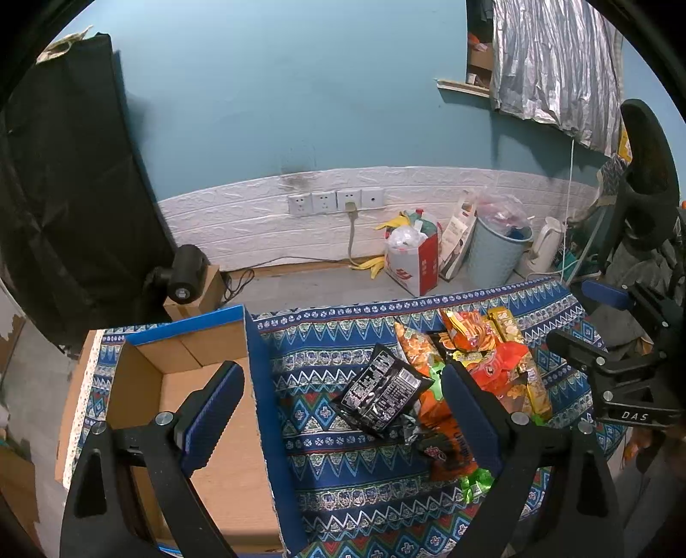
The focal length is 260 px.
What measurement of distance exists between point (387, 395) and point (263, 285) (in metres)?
0.837

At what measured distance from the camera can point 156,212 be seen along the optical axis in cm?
80.5

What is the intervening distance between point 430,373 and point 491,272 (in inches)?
30.67

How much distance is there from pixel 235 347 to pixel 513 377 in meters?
0.398

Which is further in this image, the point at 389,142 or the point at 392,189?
the point at 392,189

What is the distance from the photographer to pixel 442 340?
380 mm

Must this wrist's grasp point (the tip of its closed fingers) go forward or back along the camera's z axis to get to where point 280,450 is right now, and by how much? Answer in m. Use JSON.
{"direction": "forward", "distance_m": 0.135}

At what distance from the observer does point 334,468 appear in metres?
0.268

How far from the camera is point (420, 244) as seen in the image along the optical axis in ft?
2.557

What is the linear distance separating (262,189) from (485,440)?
0.916 meters

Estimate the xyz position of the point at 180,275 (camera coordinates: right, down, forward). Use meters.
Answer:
(-0.563, -0.050, 0.800)

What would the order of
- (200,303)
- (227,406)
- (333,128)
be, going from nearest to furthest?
1. (227,406)
2. (333,128)
3. (200,303)

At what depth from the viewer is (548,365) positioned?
356 mm

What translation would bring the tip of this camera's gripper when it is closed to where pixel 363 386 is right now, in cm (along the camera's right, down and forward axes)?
(2.8, 8.6, 18.4)

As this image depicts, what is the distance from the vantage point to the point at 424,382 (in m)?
0.307

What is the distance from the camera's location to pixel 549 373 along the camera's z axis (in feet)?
1.133

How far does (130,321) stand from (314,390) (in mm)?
703

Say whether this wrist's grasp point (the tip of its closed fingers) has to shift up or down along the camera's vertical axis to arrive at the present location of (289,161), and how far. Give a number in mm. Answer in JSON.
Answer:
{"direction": "up", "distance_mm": 452}

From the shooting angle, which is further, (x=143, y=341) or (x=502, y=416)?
(x=143, y=341)

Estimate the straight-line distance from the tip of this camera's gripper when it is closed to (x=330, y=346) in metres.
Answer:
0.275

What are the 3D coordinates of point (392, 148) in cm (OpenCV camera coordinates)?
(16.8, -46.6, 76.8)

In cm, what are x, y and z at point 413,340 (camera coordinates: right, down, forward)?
(9.9, 7.0, 34.7)

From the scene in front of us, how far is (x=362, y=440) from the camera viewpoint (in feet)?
0.998

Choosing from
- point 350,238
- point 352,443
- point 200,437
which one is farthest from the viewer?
point 350,238

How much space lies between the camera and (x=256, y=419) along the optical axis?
219 mm

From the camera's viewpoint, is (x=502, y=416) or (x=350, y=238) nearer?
(x=502, y=416)

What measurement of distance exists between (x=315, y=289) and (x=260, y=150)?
55.3 cm
